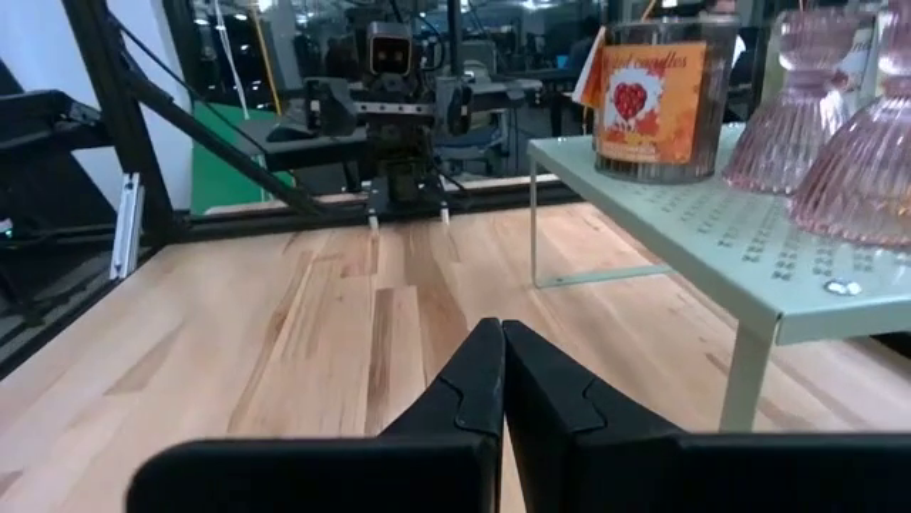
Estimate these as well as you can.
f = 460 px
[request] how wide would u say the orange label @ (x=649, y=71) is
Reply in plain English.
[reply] 5.2 centimetres wide.
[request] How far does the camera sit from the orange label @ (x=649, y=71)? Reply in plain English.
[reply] I'd estimate 25.5 centimetres.
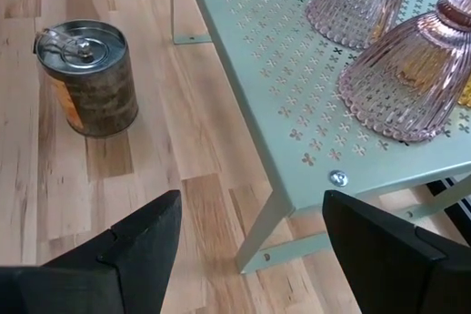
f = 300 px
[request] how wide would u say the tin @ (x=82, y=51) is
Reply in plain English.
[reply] 7.3 centimetres wide.
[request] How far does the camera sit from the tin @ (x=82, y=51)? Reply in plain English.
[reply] I'd estimate 25.6 centimetres.
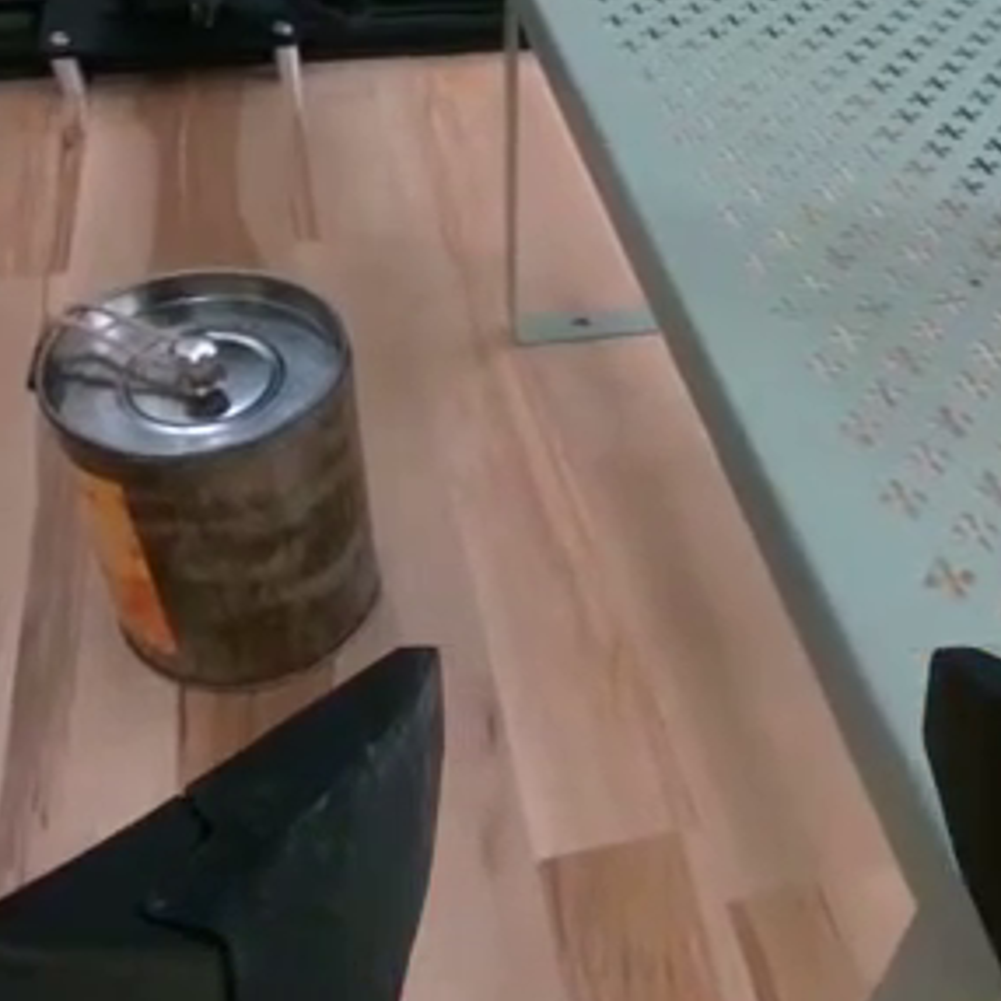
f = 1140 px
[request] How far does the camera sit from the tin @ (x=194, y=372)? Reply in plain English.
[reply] I'd estimate 27.8 centimetres.
